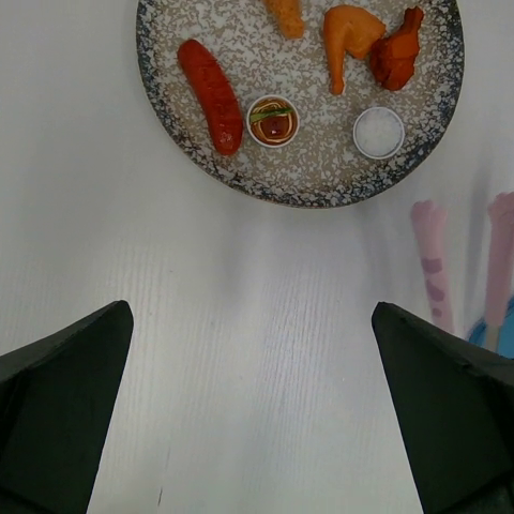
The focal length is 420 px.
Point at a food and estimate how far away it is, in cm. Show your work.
Pixel: (206, 75)
Endpoints: (191, 40), (237, 150)
Apparent size = sqrt((237 - 191)**2 + (150 - 40)**2) = 119 px
True size ~ 9.3 cm
Distance = focal length * true size / apparent size = 420 * 9.3 / 119 = 32.8 cm
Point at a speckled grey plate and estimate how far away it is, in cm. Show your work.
Pixel: (319, 170)
Endpoints: (152, 103), (455, 103)
Apparent size = 455 - 152 = 303 px
True size ~ 25.5 cm
Distance = focal length * true size / apparent size = 420 * 25.5 / 303 = 35.3 cm
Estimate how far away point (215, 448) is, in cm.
36.1
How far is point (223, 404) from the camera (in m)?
0.36
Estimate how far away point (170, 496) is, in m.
0.36
